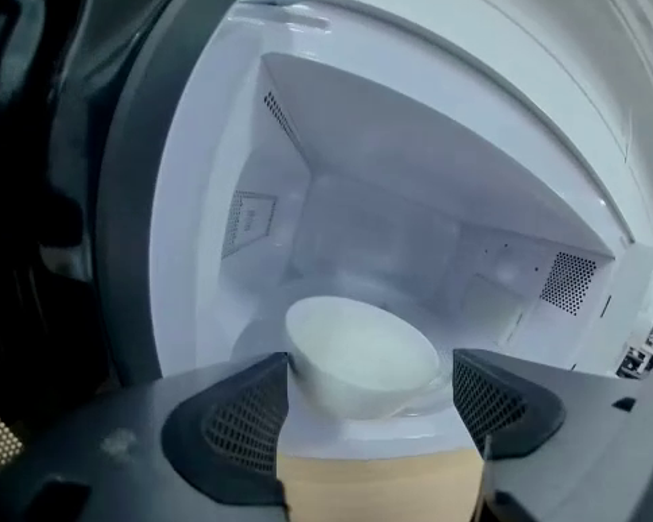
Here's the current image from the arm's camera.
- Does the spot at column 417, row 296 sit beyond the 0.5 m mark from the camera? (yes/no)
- No.
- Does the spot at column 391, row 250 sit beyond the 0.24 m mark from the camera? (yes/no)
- Yes.
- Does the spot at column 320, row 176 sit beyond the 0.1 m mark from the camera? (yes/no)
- Yes.
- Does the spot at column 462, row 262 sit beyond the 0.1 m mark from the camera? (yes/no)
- Yes.
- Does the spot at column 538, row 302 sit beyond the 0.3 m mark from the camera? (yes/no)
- No.
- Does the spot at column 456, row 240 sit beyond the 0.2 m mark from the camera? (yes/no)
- Yes.
